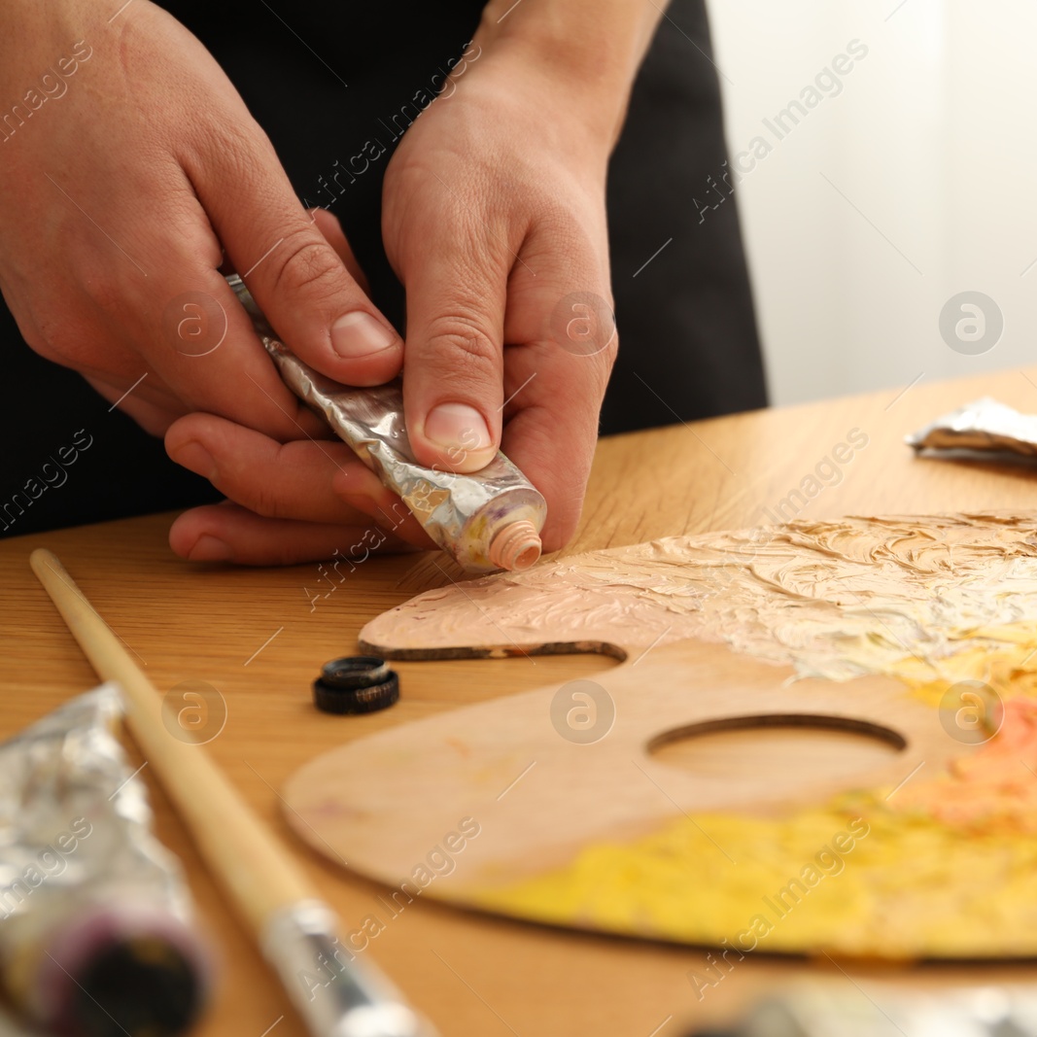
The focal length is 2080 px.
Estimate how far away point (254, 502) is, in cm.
63.0
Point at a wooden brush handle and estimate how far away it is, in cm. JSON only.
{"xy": [184, 770], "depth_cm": 45.6}
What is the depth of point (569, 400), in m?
0.635
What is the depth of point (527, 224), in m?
0.644
